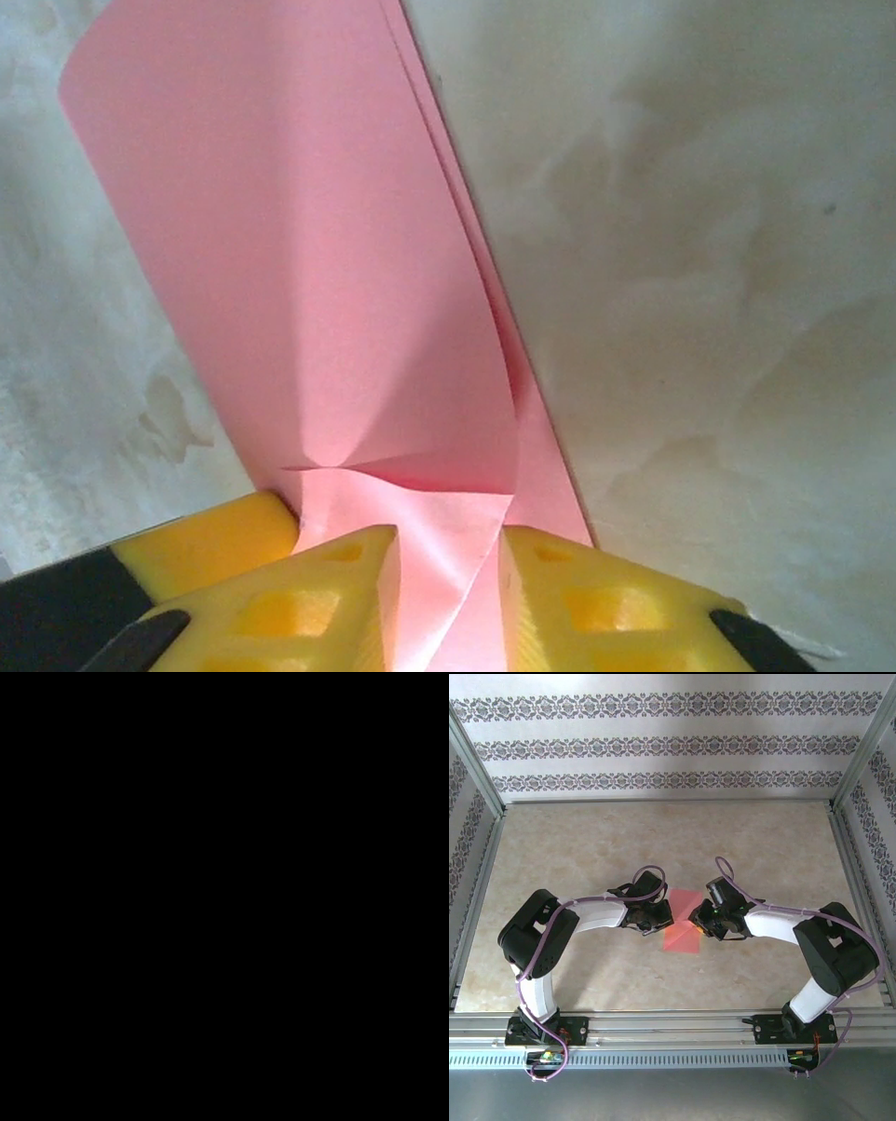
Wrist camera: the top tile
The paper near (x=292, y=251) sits 11 cm from the camera.
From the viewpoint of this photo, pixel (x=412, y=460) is 11 cm away.
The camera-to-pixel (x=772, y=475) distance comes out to 7 cm.
